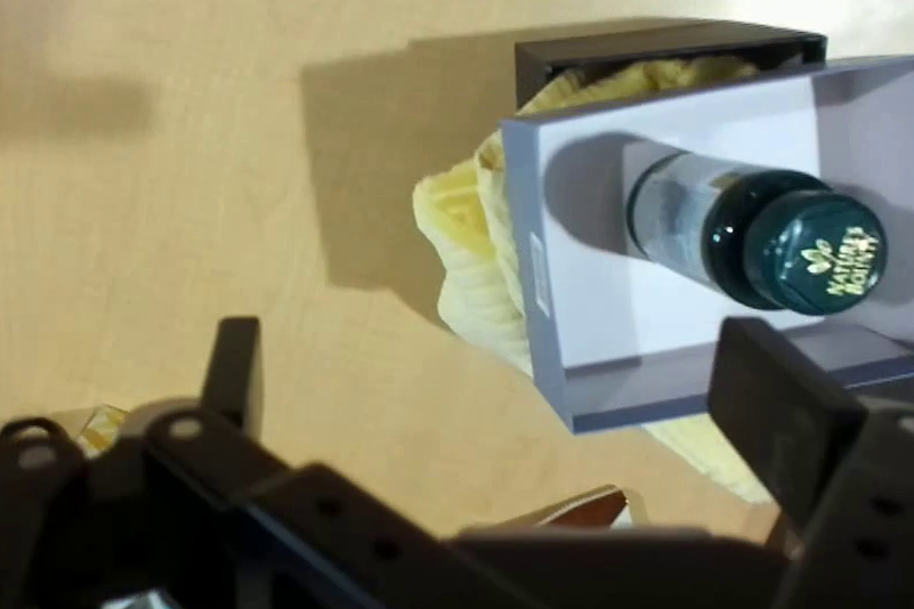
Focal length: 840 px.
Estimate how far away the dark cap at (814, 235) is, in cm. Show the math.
Real span ≈ 4.0 cm
Edges: (814, 191), (814, 315)
Span in pixels = 315 - 191 = 124 px
Depth = focal length · real span / span in pixels = 840 · 4.0 / 124 = 27.1 cm
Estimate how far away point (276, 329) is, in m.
0.546
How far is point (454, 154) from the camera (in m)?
0.498
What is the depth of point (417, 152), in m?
0.500
